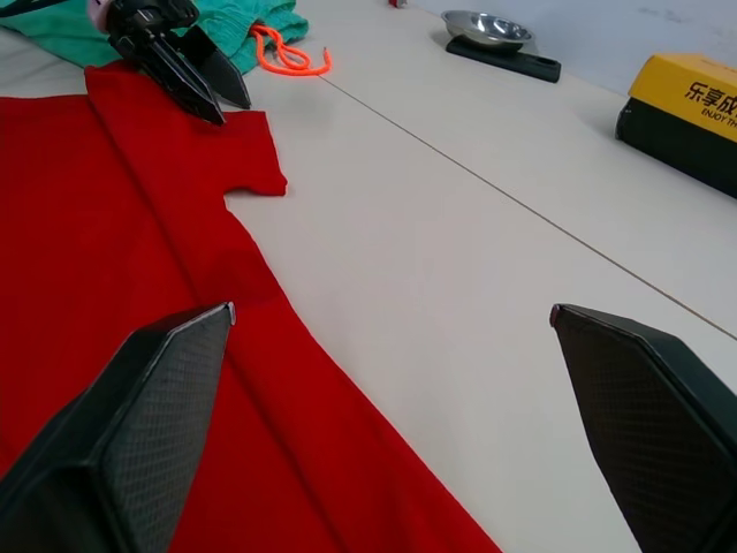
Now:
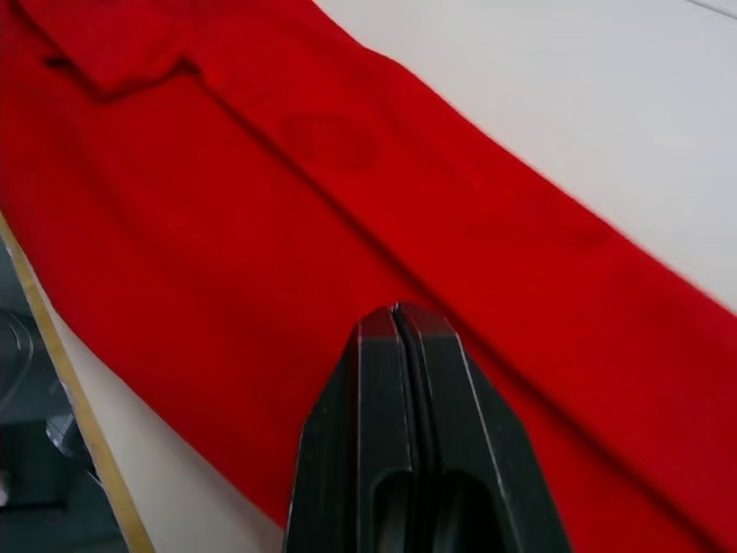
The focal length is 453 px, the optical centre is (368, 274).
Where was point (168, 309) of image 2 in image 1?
out of view
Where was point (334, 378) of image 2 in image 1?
on the gripper
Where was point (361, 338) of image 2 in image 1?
on the gripper
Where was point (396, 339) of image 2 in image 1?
on the gripper
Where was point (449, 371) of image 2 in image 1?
on the gripper
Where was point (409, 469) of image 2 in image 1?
on the gripper
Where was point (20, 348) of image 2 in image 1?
out of view
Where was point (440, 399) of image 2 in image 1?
on the gripper
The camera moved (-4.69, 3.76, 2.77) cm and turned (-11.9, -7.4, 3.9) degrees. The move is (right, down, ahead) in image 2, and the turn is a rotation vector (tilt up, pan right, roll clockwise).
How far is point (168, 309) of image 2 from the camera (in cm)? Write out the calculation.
Match in image 1: out of view, so can't triangulate
Depth ≈ 13.2 cm
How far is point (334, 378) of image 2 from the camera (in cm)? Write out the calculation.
Match in image 1: it moves with the camera, so can't triangulate
Depth ≈ 7.1 cm
